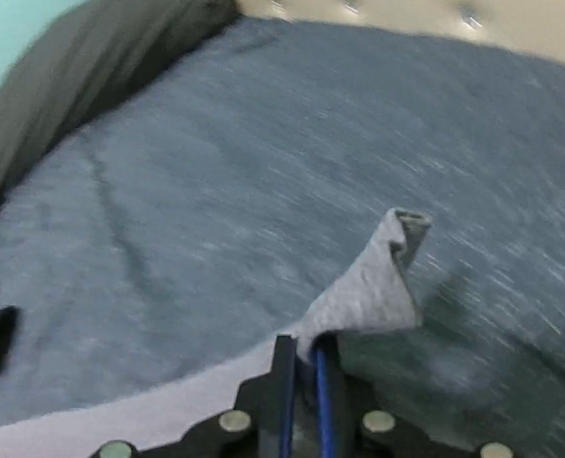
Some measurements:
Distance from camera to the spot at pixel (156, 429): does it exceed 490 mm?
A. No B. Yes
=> A.
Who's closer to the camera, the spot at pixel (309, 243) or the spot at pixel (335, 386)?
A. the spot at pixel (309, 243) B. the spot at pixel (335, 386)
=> B.
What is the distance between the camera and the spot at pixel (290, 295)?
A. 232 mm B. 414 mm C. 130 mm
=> A.
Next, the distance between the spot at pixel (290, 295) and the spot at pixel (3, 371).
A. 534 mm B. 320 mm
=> B.
